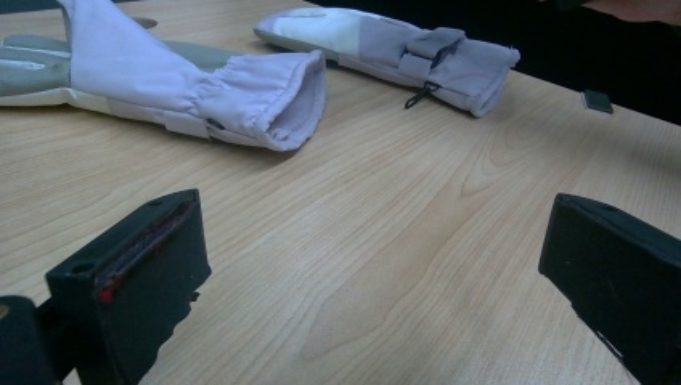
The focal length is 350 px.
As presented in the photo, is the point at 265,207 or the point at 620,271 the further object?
the point at 265,207

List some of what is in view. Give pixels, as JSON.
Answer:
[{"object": "person", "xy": [638, 8]}]

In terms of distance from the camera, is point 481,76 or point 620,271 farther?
point 481,76

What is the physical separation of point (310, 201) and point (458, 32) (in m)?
0.21

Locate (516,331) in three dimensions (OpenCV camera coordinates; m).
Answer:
(0.071, 0.056, 0.140)

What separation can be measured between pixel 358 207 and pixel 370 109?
4.52 inches

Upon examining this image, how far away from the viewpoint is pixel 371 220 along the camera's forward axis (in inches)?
7.12

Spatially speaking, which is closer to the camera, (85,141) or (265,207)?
(265,207)

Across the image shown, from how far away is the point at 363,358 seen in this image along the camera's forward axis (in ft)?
0.41

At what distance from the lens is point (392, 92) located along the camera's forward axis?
0.998 ft

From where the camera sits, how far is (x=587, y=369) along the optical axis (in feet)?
0.43

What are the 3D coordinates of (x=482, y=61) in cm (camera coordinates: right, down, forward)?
(11.3, -10.5, 27.7)

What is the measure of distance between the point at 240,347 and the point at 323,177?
0.348ft

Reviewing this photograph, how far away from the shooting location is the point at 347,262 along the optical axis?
0.16m

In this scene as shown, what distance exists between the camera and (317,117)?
0.24 m

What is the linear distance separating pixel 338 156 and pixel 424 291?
0.341 ft

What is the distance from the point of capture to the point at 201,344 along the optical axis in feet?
0.41

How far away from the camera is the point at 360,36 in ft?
1.00
